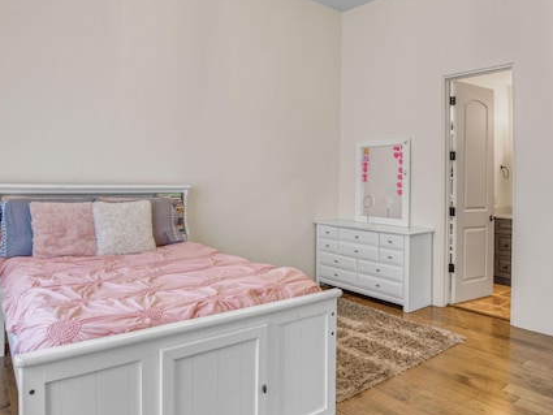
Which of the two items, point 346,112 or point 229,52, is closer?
point 229,52

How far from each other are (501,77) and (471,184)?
1915 mm

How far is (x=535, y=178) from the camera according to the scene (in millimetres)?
3415

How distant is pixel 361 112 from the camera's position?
4898 mm

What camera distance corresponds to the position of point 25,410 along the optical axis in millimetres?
1414

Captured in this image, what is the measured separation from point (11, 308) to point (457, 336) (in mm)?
2934

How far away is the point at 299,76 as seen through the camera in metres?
4.76

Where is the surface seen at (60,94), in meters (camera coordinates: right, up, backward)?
(-1.60, 0.84, -3.35)

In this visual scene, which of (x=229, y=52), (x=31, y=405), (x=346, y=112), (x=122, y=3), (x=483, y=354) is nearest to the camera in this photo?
(x=31, y=405)

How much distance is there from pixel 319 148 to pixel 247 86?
113 centimetres

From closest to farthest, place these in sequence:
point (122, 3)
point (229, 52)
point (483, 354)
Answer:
point (483, 354) → point (122, 3) → point (229, 52)

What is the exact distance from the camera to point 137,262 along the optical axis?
2.78 metres

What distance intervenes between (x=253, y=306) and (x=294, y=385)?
1.48 ft

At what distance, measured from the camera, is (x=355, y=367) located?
110 inches

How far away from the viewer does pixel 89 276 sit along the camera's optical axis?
238cm

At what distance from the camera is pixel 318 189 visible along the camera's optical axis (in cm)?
499

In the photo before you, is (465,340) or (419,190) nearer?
(465,340)

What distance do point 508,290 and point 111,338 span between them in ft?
14.7

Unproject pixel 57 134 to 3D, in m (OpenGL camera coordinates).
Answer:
(-1.61, 0.54, -3.35)

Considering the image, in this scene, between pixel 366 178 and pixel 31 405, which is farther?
pixel 366 178

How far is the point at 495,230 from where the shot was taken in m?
5.02

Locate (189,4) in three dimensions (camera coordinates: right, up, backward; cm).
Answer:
(-77, 181, -394)

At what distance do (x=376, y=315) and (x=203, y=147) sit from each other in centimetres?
217
